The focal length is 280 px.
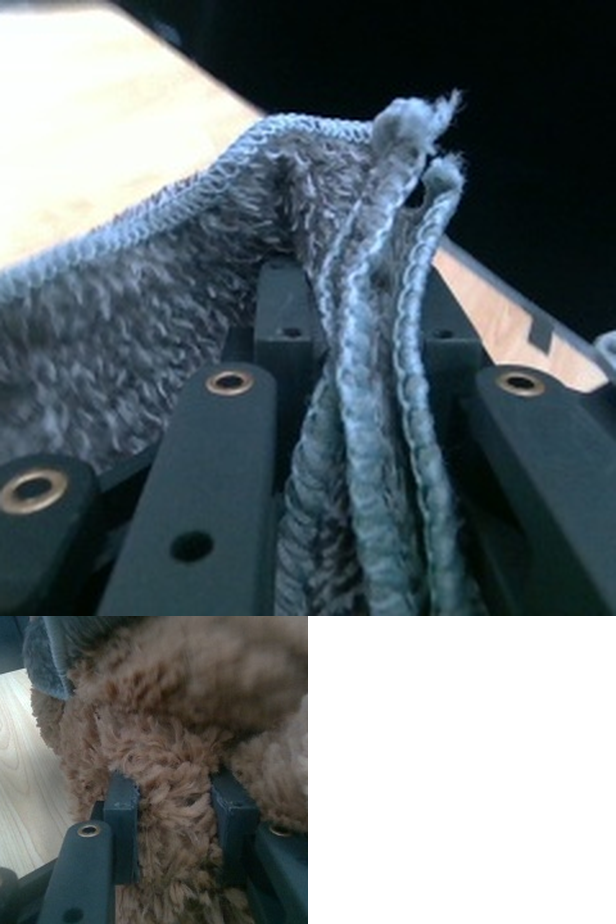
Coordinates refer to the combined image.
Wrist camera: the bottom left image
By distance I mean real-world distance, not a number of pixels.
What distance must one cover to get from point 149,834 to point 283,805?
3.7cm

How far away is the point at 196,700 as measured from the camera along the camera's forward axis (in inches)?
3.28

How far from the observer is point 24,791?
0.225 m

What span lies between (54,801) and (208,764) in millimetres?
160

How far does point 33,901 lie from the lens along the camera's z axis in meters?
0.061

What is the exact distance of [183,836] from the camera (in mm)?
80

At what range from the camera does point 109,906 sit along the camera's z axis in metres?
0.051

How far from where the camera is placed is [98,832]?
0.223 feet

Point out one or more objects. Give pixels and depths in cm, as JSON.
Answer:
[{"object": "brown plush toy", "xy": [231, 698], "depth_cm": 9.2}]

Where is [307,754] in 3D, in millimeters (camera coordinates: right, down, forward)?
(37, -4, 68)

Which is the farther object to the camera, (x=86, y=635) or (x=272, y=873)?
(x=86, y=635)

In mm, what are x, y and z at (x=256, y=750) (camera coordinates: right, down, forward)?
(31, -6, 86)

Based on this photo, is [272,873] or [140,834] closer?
[272,873]

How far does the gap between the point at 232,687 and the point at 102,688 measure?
4.1cm

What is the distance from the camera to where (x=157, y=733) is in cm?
8.8

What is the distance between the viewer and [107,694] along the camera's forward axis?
87 millimetres

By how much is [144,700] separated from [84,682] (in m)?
0.023
